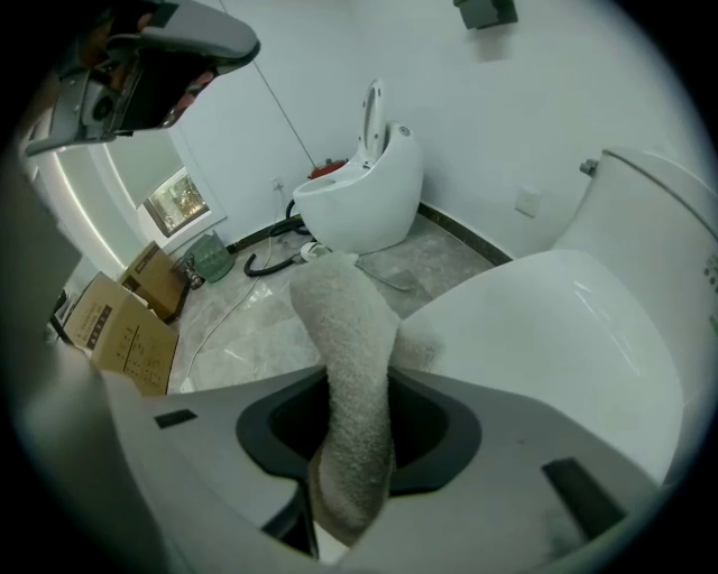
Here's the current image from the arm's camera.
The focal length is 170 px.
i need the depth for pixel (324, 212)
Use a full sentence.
The distance between the lens and pixel (324, 212) is 29.1 inches.
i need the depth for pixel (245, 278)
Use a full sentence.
The distance between the lens and pixel (245, 278) is 42.4 inches.
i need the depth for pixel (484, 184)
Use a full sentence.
The distance between the lens and pixel (484, 184) is 23.5 inches.
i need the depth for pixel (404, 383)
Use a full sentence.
The distance between the lens and pixel (404, 383) is 3.0 inches.
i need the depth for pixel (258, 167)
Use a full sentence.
The distance between the lens and pixel (258, 167) is 43.6 inches.
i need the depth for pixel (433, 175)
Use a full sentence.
The distance between the lens and pixel (433, 175) is 34.9 inches.
